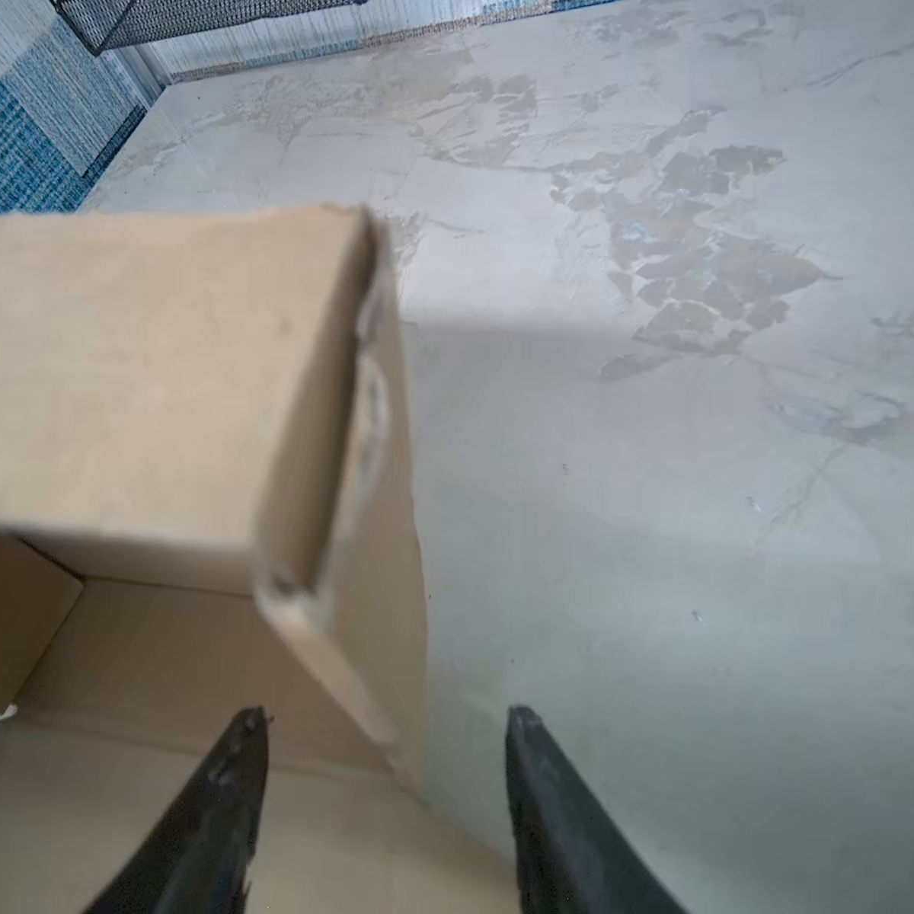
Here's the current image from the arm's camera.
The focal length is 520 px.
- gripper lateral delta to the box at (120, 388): Left: 2.8 cm
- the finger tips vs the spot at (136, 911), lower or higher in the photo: Higher
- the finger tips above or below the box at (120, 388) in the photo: Below
